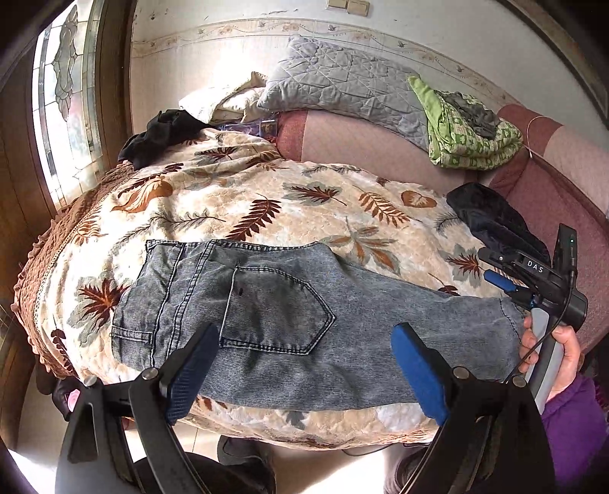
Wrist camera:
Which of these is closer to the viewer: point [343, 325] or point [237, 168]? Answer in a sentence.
It's point [343, 325].
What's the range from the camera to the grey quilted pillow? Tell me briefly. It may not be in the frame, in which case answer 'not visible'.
Estimated at 23.2 inches.
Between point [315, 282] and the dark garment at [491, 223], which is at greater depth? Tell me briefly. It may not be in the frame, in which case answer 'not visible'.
Probably the dark garment at [491, 223].
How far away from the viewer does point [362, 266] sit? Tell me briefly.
15.2 inches or so.
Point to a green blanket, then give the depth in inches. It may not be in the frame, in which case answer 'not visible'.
[469, 129], 21.3 inches
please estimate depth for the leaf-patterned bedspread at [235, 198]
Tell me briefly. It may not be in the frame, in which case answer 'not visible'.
18.6 inches or so.
